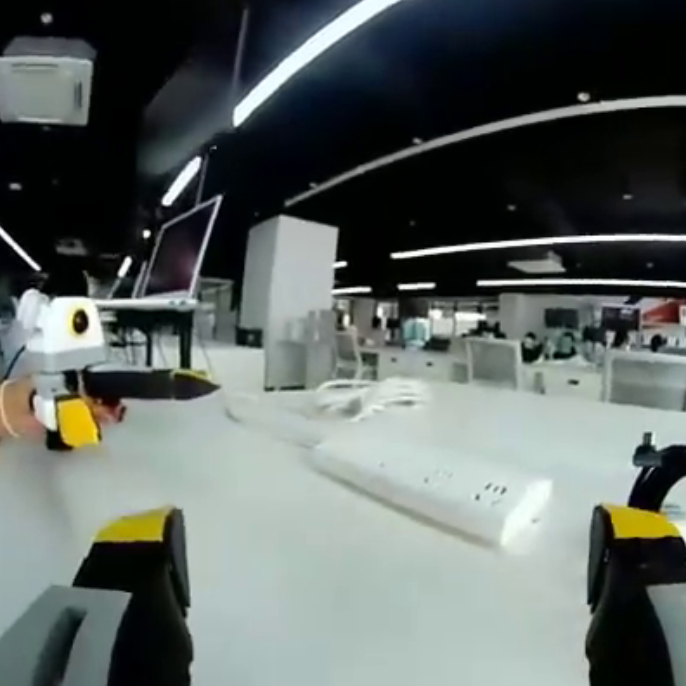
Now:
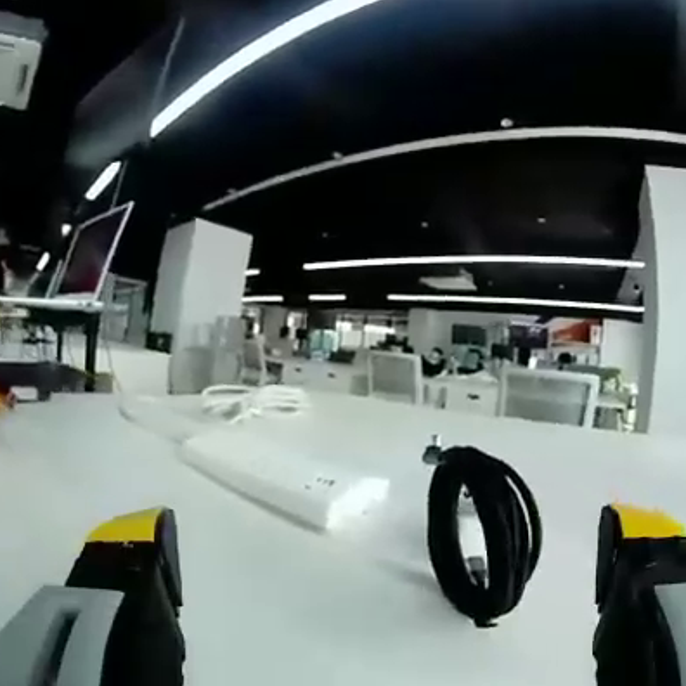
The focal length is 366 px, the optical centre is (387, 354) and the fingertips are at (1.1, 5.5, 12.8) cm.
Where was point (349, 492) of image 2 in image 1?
[521, 500]
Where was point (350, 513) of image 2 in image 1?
[522, 523]
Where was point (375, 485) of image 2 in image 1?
[540, 488]
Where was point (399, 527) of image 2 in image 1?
[568, 534]
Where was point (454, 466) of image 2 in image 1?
[675, 472]
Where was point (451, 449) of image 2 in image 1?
[668, 448]
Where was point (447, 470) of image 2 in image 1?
[662, 476]
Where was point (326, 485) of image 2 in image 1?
[497, 494]
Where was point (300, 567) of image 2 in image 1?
[453, 580]
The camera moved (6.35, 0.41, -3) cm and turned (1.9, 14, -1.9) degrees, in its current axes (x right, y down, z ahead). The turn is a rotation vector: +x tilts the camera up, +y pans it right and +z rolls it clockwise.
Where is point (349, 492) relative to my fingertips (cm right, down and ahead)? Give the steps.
Same point in image 1: (521, 500)
Lens distortion: too large to triangulate
Depth by eye ~ 27.4 cm
Right of the camera ~ -3.1 cm
Down from the camera ~ 10.9 cm
Offset = (right, down, depth) - fingertips = (-3.1, 10.9, 27.4) - (1.1, 5.5, 12.8) = (-4.2, 5.4, 14.6) cm
Between the fingers? no
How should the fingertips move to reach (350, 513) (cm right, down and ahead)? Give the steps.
Same point in image 1: (522, 523)
Lens distortion: too large to triangulate
Depth by eye ~ 27.7 cm
Right of the camera ~ -3.0 cm
Down from the camera ~ 12.9 cm
Offset = (right, down, depth) - fingertips = (-3.0, 12.9, 27.7) - (1.1, 5.5, 12.8) = (-4.1, 7.4, 14.9) cm
Between the fingers? no
